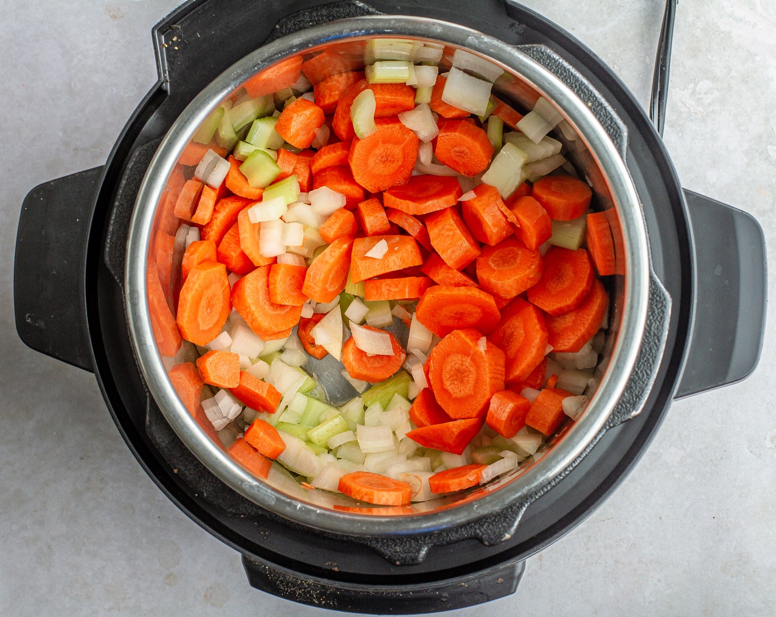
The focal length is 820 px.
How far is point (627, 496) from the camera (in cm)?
48.9
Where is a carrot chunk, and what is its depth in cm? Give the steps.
Pixel: (465, 373)
Opposite edges: (465, 417), (467, 328)
Apparent span = √((467 - 465)² + (417 - 328)²) = 89 px
Actual span ≈ 4.4 cm
Distance = focal length × actual span / apparent span = 820 × 4.4 / 89 = 40.5 cm
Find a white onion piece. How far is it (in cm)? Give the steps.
Pixel: (330, 333)
Opposite edges: (330, 310), (332, 357)
Apparent span = √((332 - 330)² + (357 - 310)²) = 47 px
Actual span ≈ 2.5 cm
Distance = focal length × actual span / apparent span = 820 × 2.5 / 47 = 43.6 cm
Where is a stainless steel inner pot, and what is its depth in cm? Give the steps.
Pixel: (579, 151)
Opposite edges: (133, 337), (641, 225)
Apparent span = √((641 - 133)² + (337 - 225)²) = 520 px
Actual span ≈ 22.7 cm
Distance = focal length × actual span / apparent span = 820 × 22.7 / 520 = 35.8 cm
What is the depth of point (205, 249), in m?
0.40
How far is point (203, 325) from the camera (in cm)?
39.8
